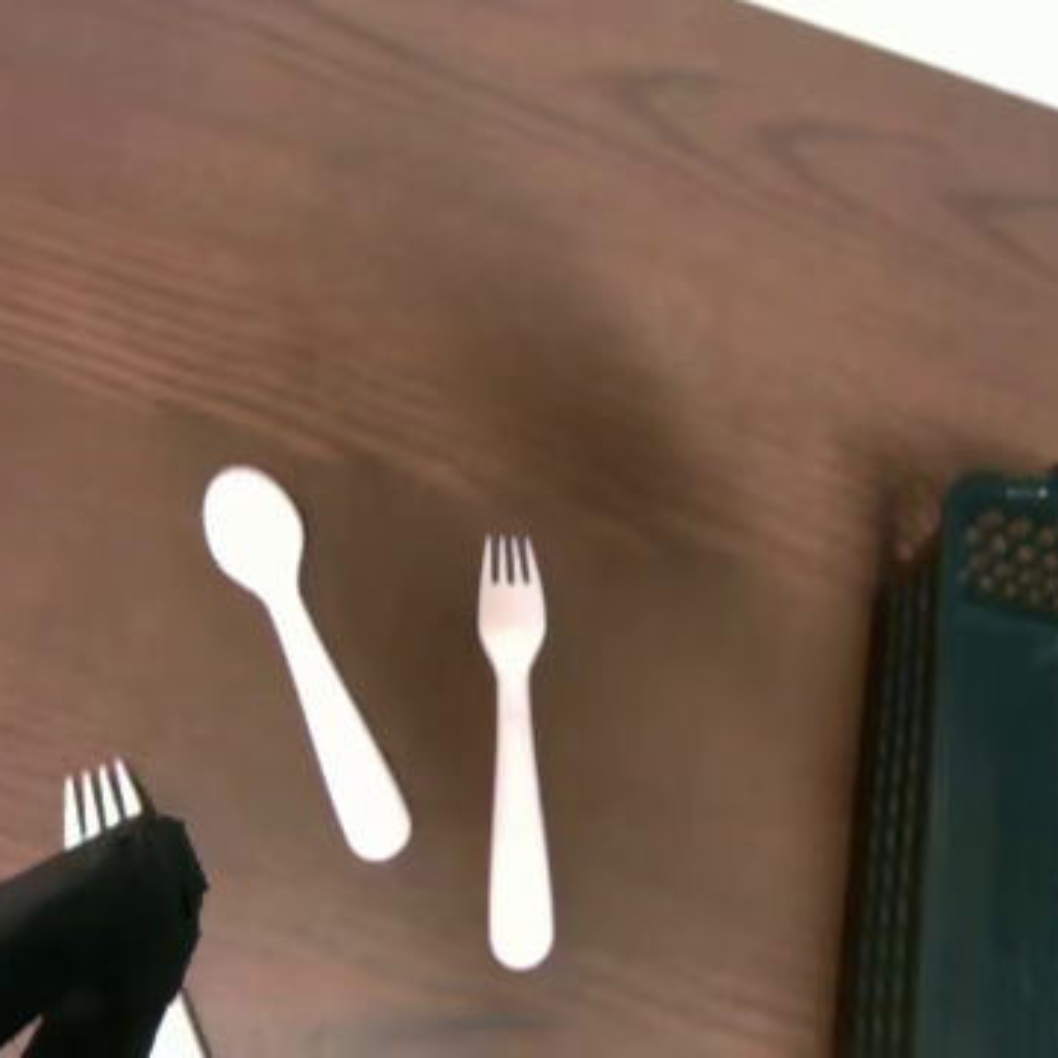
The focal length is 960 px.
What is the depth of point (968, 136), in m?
0.538
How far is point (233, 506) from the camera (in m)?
0.363
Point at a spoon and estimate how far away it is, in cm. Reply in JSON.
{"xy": [251, 518], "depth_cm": 36.2}
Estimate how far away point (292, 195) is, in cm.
42.8
